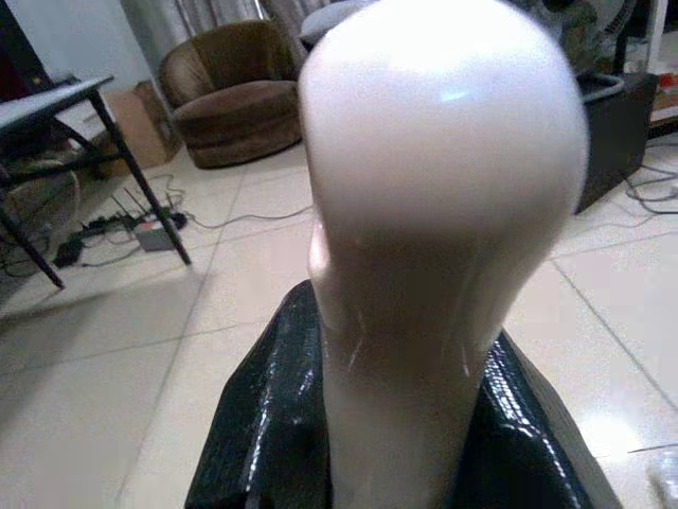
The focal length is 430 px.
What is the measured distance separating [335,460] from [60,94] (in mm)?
1231

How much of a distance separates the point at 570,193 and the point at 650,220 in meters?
1.221

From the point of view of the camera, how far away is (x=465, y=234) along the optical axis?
0.169 feet

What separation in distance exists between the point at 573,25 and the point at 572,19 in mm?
15

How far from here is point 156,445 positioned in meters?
0.879

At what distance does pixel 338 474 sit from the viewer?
0.207 feet

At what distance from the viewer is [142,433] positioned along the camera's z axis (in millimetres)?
910

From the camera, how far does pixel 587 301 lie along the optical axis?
0.906 metres

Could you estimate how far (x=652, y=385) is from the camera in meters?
0.748

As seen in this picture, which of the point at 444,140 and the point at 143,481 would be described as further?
the point at 143,481

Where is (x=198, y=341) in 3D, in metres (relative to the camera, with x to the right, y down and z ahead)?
(-0.361, 0.220, 1.099)

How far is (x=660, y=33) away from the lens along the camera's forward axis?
112.5 centimetres

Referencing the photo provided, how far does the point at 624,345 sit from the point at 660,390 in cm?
9.9

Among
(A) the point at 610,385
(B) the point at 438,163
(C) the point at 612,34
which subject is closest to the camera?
(B) the point at 438,163

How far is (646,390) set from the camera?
743 mm

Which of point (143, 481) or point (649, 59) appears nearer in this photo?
point (143, 481)

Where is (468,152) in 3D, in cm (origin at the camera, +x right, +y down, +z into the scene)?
(1.5, -1.2, 5.0)
